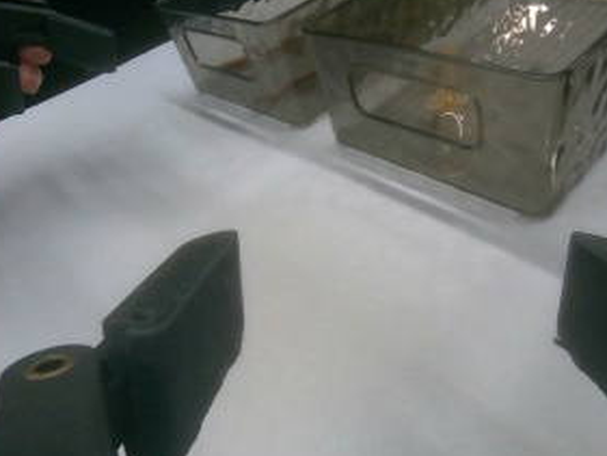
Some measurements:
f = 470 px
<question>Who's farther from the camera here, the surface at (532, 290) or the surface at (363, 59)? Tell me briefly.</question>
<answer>The surface at (363, 59) is the farther one.</answer>
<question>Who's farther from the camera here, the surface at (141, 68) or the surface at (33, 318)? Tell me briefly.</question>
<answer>The surface at (141, 68) is the farther one.</answer>
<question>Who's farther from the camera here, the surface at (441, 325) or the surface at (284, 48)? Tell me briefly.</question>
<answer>The surface at (284, 48) is the farther one.</answer>
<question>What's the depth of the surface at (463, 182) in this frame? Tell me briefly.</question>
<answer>Roughly 23.7 centimeters from the viewpoint.</answer>
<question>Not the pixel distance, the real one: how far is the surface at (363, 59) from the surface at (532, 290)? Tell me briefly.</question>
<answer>Around 13.9 centimeters.</answer>
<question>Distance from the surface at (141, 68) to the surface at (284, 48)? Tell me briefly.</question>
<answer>27.3 centimeters or so.</answer>
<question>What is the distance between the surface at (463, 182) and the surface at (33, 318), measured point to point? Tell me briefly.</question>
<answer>Looks like 23.9 centimeters.</answer>
